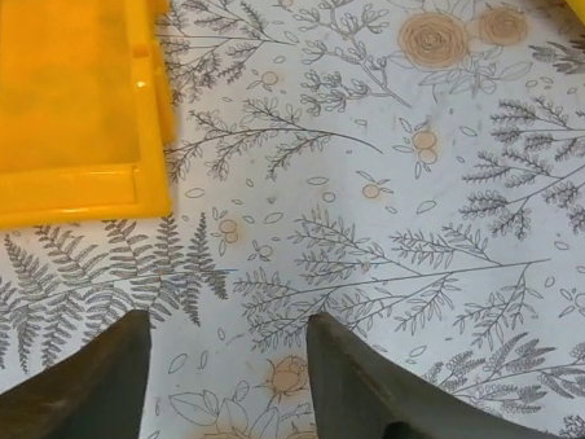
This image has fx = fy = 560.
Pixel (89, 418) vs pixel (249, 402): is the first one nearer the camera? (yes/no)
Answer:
yes
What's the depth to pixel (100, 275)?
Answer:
roughly 28.6cm
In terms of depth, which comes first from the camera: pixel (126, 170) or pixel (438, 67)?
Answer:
pixel (126, 170)
